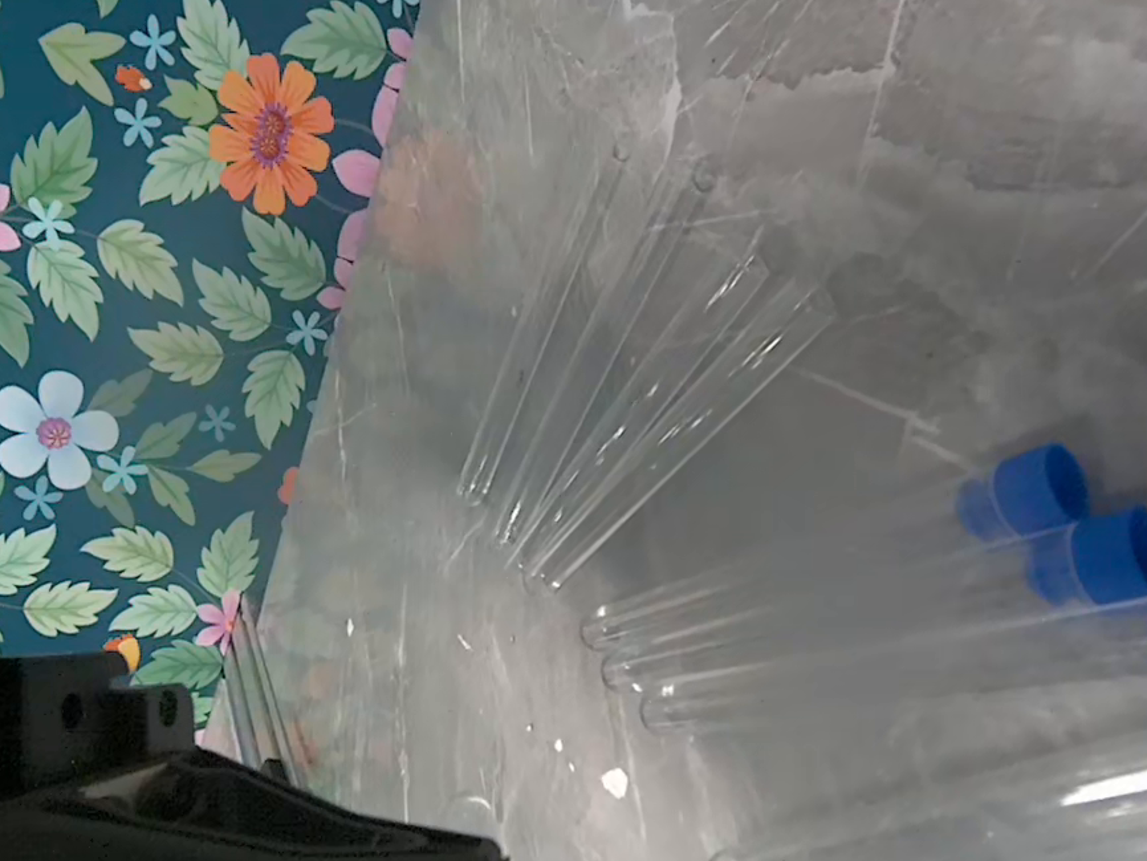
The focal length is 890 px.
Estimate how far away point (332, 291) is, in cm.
71.8
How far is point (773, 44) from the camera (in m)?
0.277
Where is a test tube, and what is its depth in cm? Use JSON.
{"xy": [940, 523], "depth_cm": 19.7}
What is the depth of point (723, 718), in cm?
24.5
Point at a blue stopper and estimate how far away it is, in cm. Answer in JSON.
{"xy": [1029, 495], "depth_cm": 16.9}
